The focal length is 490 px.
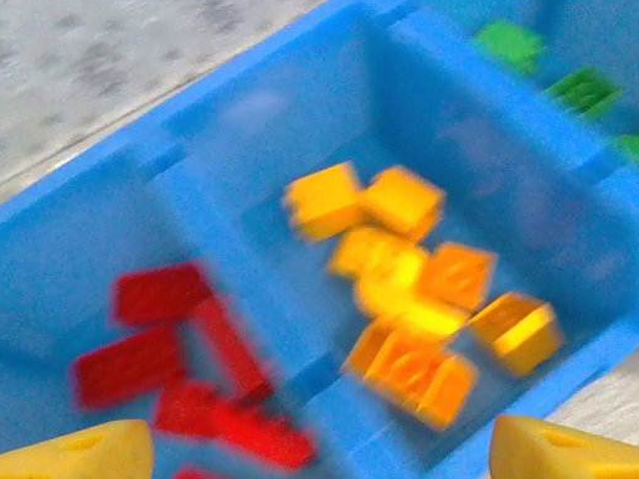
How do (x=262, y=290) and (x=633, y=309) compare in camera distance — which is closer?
(x=262, y=290)

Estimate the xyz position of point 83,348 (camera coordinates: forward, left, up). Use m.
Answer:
(0.319, 0.158, -0.073)

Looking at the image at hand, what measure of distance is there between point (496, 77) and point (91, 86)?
13.00 inches

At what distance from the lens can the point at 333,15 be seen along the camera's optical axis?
0.28 m

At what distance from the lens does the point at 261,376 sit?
0.27 m

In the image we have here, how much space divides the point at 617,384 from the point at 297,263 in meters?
0.20

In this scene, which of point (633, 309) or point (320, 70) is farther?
point (320, 70)

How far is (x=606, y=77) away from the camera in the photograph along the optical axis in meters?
0.35

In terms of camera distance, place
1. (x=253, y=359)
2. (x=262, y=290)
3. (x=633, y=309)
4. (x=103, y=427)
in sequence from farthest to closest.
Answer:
(x=253, y=359) > (x=633, y=309) > (x=262, y=290) > (x=103, y=427)

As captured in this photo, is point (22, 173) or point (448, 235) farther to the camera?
point (22, 173)

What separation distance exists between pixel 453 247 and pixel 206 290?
156 millimetres

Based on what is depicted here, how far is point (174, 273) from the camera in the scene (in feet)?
1.02

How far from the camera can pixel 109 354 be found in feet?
0.96

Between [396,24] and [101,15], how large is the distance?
0.24 metres

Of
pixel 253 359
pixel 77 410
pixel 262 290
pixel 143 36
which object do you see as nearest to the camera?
pixel 262 290

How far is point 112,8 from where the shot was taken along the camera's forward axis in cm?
37.5

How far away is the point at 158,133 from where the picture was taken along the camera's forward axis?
0.26 meters

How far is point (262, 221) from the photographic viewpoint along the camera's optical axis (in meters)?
0.35

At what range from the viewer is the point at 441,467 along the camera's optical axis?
0.21m

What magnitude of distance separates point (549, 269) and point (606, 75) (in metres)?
0.17

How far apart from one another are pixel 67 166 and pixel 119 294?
9.5cm

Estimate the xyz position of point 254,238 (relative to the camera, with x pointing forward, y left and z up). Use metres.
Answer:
(0.342, 0.045, 0.000)

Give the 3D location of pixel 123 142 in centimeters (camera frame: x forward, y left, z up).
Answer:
(25.3, 10.2, 5.1)
